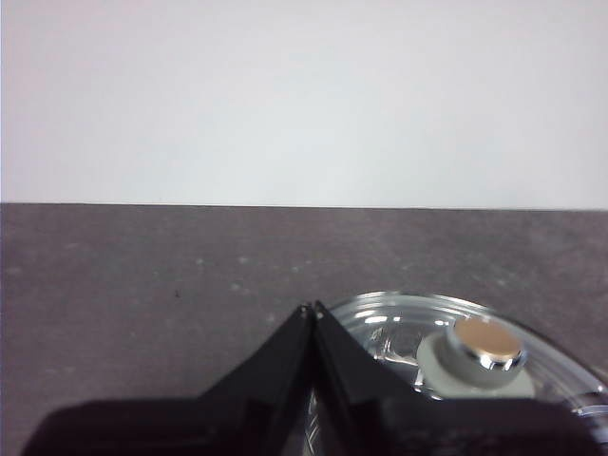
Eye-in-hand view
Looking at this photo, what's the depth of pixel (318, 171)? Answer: 33 inches
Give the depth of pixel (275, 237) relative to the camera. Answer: 29 inches
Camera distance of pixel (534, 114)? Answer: 35 inches
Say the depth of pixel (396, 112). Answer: 32 inches
